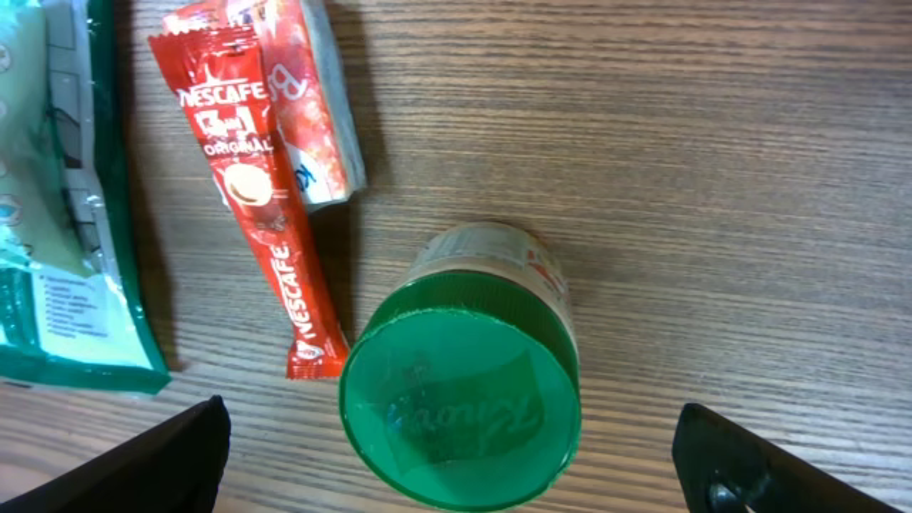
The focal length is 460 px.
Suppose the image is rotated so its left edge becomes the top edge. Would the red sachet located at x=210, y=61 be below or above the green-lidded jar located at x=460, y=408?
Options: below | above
above
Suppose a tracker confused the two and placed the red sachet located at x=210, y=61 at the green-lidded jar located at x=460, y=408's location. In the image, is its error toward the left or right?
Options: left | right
right
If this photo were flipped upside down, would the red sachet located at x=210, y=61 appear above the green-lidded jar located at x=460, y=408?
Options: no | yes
no
